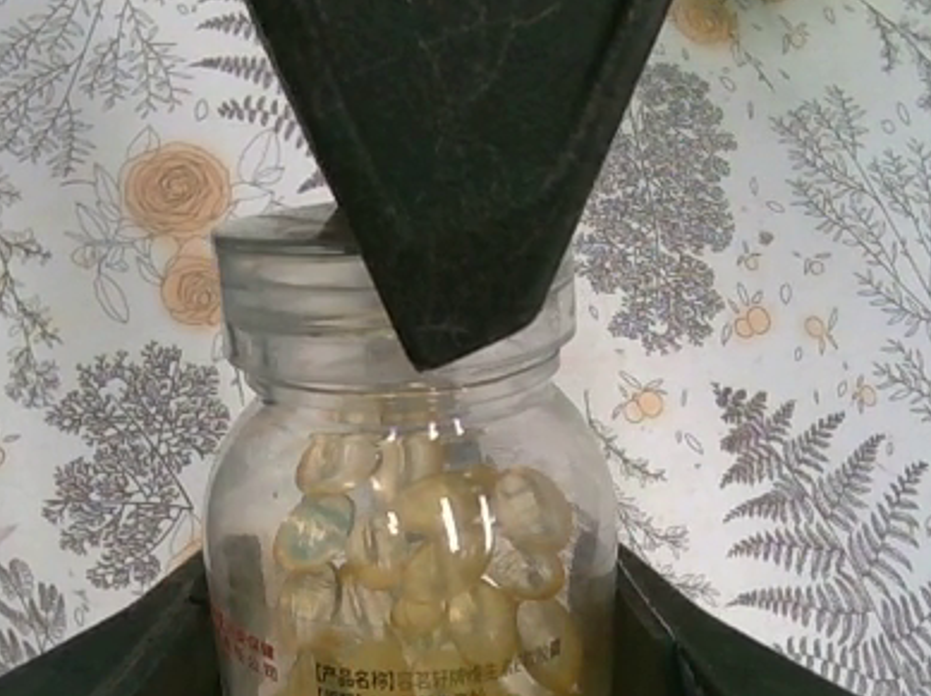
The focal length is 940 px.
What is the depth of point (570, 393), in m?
0.349
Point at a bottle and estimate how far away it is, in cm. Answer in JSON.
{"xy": [412, 527], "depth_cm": 9.7}
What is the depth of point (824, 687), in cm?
8.7
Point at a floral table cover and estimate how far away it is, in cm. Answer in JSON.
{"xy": [879, 367], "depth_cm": 37.2}
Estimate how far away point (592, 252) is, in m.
0.366
